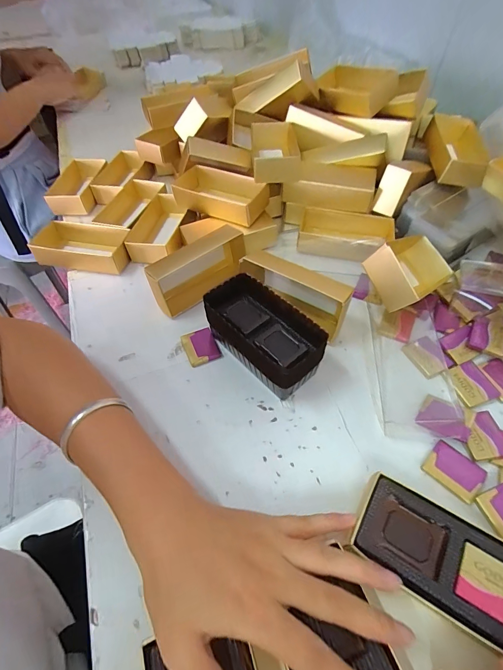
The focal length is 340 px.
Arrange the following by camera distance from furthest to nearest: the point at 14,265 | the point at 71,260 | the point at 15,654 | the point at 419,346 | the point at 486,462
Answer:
the point at 14,265, the point at 71,260, the point at 419,346, the point at 486,462, the point at 15,654

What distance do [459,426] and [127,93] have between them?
0.966 m

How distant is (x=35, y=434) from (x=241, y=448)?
3.520ft

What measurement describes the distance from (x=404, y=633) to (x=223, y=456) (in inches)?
6.25

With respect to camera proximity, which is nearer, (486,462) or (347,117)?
(486,462)

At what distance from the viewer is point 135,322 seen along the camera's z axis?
38.1cm

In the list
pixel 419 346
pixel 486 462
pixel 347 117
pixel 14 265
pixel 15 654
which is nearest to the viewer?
pixel 15 654

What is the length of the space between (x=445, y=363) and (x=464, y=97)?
60.0 centimetres

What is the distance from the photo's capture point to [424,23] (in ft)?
2.577

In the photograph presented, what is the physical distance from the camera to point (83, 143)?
813mm

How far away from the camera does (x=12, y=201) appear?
2.579ft

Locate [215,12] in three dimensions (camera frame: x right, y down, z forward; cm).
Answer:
(-12.1, -107.8, 112.5)

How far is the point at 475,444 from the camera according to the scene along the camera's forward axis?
27.5 cm

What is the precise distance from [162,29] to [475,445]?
4.405ft

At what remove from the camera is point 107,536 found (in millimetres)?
256

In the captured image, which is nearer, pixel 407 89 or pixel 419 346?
pixel 419 346

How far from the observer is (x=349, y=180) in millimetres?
457

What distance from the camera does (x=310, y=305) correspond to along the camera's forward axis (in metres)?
0.371

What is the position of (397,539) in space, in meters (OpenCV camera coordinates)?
(0.098, 0.137, 0.226)

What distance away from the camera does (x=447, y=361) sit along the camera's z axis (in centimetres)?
32.6

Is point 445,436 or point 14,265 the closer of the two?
point 445,436

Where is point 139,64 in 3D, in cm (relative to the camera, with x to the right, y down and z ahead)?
(-30.6, -74.0, 92.0)

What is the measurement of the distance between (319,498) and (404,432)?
3.73 inches
